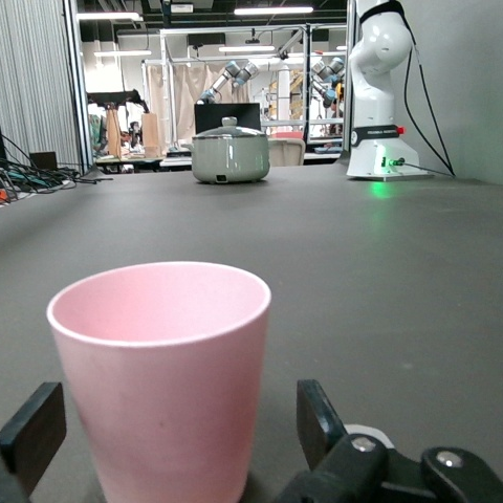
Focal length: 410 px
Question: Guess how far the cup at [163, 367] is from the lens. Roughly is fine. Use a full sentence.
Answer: From the lens, the cup at [163, 367] is about 4 inches away.

